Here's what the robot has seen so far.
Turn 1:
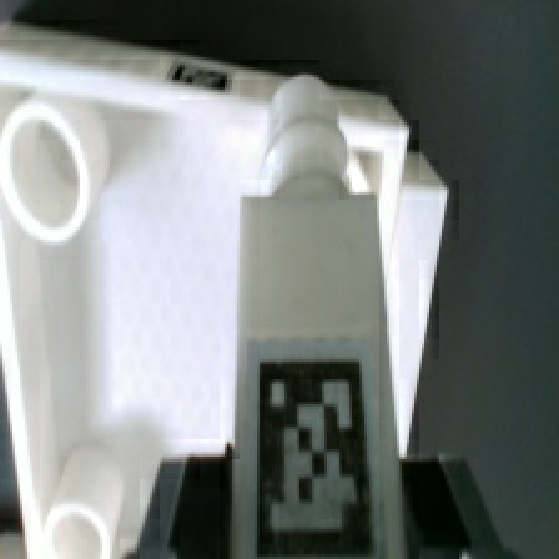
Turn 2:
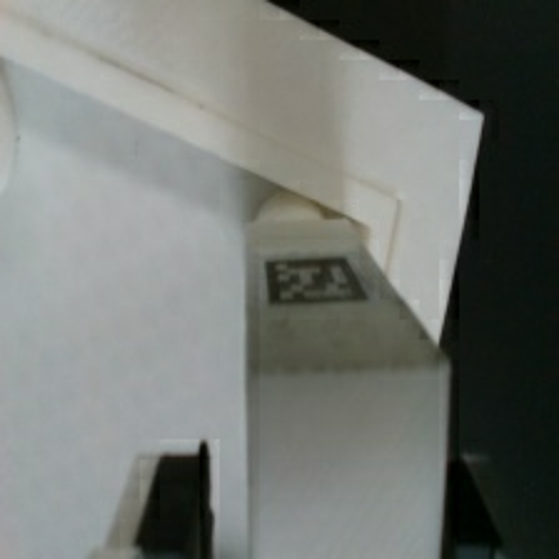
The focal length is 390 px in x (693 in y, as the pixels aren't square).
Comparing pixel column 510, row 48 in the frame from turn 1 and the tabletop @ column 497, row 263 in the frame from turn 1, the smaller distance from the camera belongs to pixel column 510, row 48 in the frame from turn 1.
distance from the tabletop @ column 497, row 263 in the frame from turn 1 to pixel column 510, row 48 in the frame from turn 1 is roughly 2.4 inches
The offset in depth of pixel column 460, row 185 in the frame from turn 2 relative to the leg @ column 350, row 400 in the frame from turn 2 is 2.5 inches.
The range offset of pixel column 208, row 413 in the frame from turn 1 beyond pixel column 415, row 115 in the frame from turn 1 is 1.3 inches.
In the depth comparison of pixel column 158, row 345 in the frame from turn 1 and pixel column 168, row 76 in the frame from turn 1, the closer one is pixel column 168, row 76 in the frame from turn 1.
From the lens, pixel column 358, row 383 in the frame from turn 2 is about 2.4 inches away.
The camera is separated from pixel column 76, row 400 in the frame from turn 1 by 8.0 inches.
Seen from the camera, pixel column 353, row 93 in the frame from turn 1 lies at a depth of 6.8 inches.
